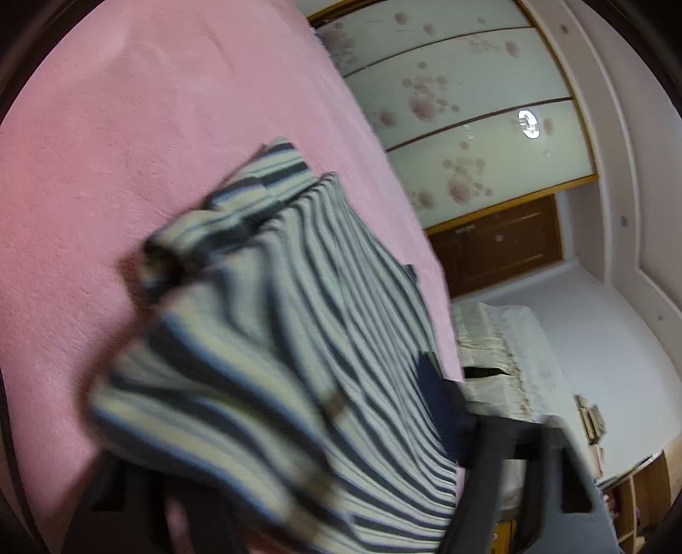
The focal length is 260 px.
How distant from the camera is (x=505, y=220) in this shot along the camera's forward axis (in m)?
2.336

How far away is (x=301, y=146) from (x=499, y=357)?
5.233 feet

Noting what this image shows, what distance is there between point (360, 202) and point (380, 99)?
1.759 metres

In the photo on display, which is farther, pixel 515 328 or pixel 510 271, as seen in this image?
pixel 510 271

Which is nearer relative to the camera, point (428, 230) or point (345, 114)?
point (345, 114)

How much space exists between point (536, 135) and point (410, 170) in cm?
113.0

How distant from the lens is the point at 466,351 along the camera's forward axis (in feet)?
4.728

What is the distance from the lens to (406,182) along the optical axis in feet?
6.051

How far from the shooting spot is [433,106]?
4.869ft

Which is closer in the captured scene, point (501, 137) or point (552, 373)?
point (552, 373)

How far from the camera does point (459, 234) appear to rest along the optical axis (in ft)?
8.347

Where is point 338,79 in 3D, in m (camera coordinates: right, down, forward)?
(-0.008, -0.877, 0.842)

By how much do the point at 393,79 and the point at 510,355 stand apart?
206.6 centimetres

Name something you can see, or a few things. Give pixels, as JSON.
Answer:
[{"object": "garment", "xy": [277, 341]}]

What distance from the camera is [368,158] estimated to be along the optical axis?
1.970 ft

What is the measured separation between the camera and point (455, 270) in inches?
109.43

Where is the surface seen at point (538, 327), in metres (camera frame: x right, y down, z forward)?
(1.516, 0.305, 1.568)

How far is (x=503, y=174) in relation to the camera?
5.250 ft
